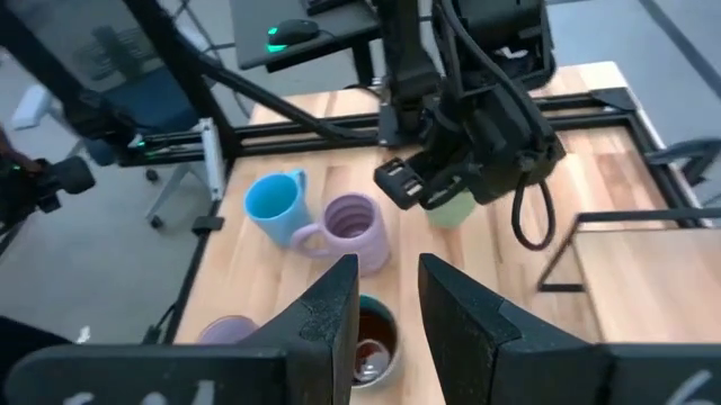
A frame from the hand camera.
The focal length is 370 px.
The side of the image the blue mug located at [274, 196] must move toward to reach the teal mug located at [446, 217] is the right.
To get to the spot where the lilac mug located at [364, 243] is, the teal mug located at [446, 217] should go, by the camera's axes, 0.12 m left, 0.03 m down and 0.05 m back.
